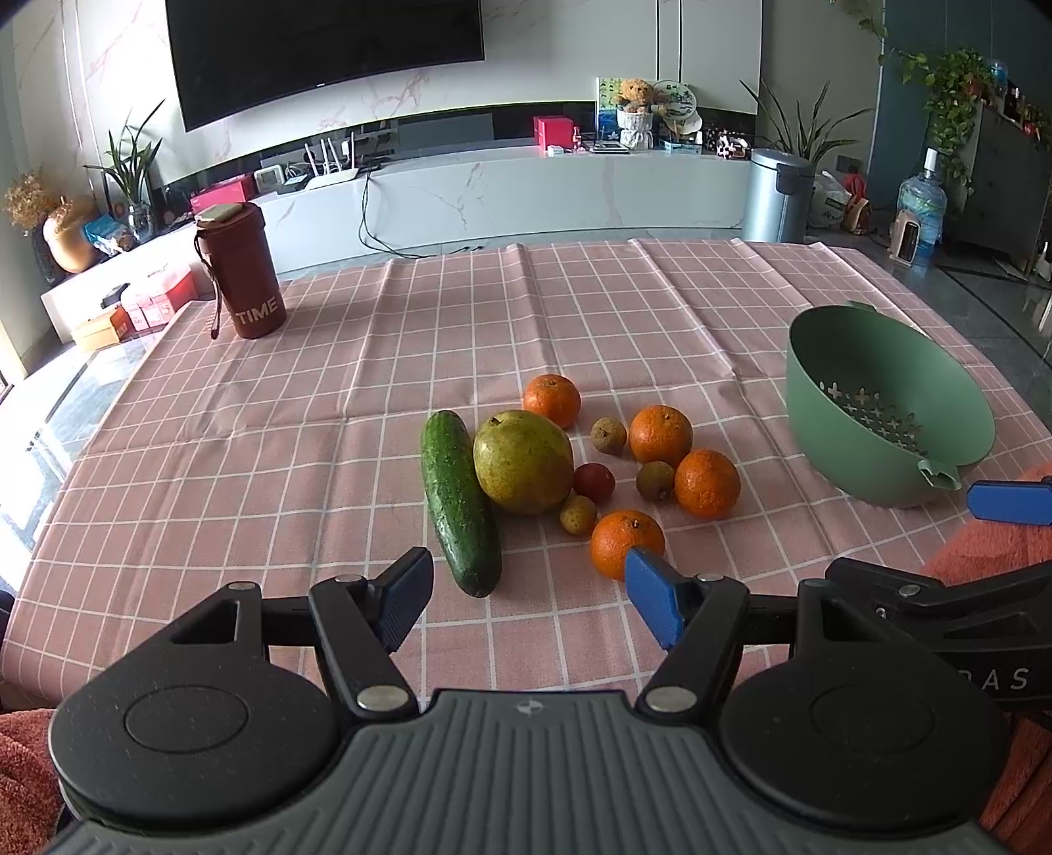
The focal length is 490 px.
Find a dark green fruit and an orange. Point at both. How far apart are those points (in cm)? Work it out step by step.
Dark green fruit: at (458, 506), depth ≈ 28.8 cm
Orange: at (622, 529), depth ≈ 27.0 cm
Offset in the image plane ≈ 9.5 cm
Depth offset = 28.8 - 27.0 = 1.8 cm
Distance = √(offset in the image plane² + depth offset²) = √(9.5² + 1.8²) = 9.7 cm
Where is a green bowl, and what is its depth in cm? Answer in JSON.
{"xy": [889, 417], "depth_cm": 37.2}
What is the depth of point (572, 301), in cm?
53.1
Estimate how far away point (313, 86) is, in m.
1.318
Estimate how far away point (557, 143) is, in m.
1.619
